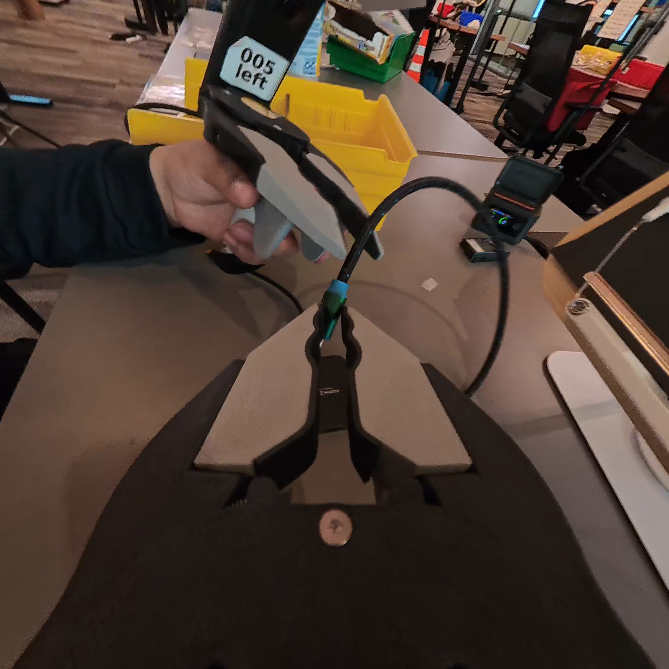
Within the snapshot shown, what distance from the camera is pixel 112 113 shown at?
7.023 feet

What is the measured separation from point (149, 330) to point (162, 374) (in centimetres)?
4.7

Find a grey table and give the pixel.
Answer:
(145, 325)

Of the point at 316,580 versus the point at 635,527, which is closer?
the point at 316,580

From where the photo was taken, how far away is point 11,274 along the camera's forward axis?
330 mm

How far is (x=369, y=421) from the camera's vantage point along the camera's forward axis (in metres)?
0.074

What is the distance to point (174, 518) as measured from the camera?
0.178 ft

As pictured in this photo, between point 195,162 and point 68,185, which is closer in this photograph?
point 195,162

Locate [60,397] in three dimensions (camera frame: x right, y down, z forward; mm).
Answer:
(-193, 45, 198)

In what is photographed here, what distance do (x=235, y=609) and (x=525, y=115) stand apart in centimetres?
284.1

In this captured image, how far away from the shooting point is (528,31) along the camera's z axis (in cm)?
496.2

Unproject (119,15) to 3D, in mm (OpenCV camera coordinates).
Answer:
(-2959, -4392, 3860)

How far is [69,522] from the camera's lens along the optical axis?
159 mm

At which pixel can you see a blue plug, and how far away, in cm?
[332, 307], 14.0 cm

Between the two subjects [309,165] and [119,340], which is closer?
[309,165]

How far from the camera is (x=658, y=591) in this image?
184 millimetres

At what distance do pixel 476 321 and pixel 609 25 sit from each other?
514.9cm

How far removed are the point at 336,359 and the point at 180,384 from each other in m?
0.124

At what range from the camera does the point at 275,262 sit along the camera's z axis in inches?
12.51
